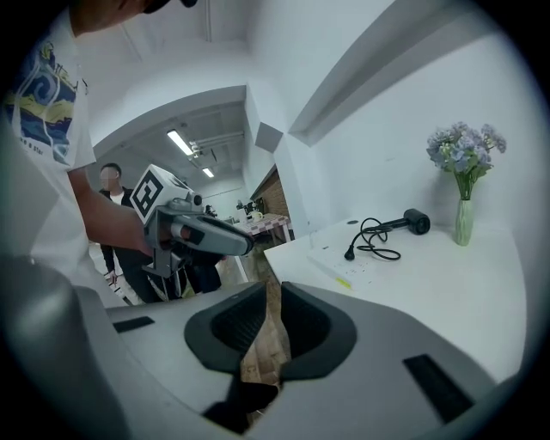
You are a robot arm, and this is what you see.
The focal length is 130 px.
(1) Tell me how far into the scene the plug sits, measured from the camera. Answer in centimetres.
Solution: 31.8 cm
